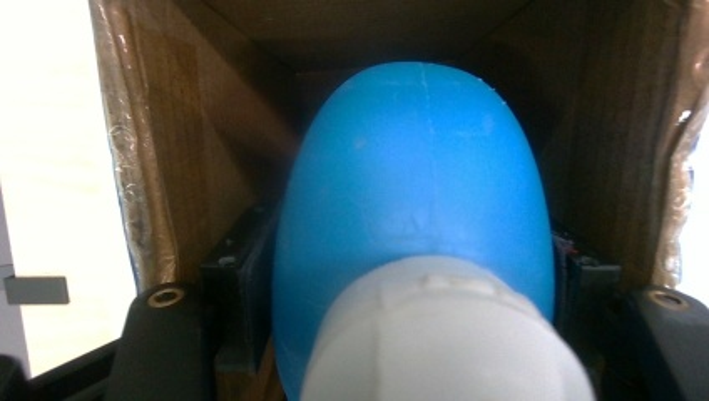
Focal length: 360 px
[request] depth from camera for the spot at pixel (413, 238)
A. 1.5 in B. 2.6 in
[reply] B.
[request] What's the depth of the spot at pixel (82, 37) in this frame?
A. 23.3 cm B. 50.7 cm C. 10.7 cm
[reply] A.
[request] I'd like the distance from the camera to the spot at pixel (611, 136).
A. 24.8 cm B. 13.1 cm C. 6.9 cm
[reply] C.
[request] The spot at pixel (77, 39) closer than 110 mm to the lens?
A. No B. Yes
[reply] A.
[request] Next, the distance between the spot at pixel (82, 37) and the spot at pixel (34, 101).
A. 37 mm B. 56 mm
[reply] B.
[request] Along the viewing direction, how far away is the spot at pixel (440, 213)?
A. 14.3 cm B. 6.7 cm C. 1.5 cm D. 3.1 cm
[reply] B.
